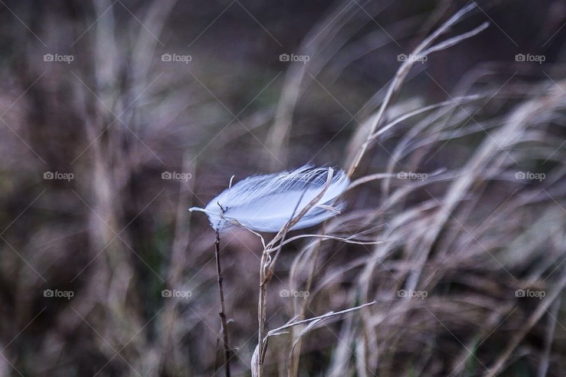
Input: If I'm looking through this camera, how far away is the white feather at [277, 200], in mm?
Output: Estimated at 266 millimetres.
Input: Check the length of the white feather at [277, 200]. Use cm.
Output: Looks like 7 centimetres.
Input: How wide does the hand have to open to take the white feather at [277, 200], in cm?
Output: Looks like 2 centimetres.
